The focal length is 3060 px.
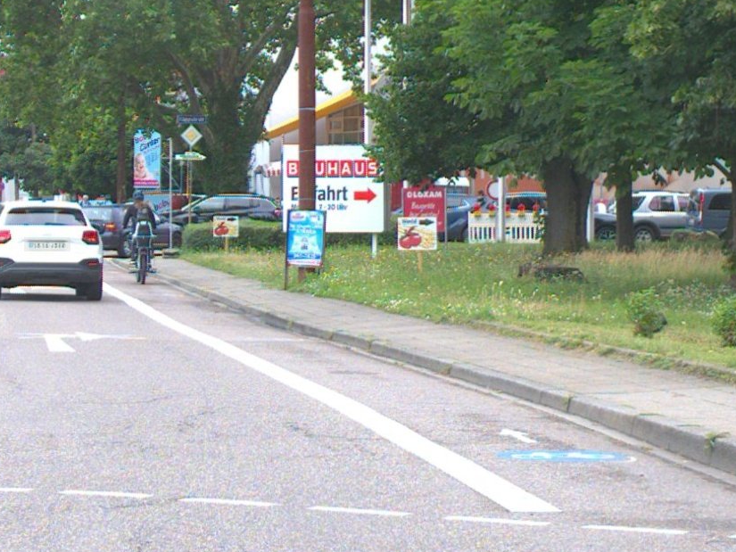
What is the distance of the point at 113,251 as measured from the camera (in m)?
45.6

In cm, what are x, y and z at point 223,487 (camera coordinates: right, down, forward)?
(-70, 102, 1476)

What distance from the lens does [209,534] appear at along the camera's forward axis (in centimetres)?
1301

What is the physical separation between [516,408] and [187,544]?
7.34 metres

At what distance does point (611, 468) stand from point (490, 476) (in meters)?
0.85

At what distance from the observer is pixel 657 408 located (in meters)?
19.5

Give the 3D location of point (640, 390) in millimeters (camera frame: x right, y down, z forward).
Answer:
(1819, 755, 20500)

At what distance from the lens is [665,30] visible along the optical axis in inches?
1525

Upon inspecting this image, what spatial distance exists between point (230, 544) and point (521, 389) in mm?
9267

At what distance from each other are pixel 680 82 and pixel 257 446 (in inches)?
1081

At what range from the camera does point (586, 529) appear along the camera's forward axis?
1336cm

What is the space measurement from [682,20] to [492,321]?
8.70m

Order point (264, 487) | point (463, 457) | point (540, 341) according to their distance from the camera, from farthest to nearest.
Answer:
point (540, 341) → point (463, 457) → point (264, 487)

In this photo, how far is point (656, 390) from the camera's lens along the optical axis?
20.3 metres

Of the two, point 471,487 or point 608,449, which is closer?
point 471,487

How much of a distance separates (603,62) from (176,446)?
2533 cm

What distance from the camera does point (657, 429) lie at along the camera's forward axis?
61.0 feet

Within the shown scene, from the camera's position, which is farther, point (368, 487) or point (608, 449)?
point (608, 449)

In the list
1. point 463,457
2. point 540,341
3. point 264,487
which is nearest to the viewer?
point 264,487

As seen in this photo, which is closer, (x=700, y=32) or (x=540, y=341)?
(x=540, y=341)

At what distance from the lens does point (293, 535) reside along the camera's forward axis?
511 inches

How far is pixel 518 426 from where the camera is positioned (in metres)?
18.5

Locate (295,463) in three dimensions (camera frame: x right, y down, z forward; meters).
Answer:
(-0.38, 0.98, 16.06)
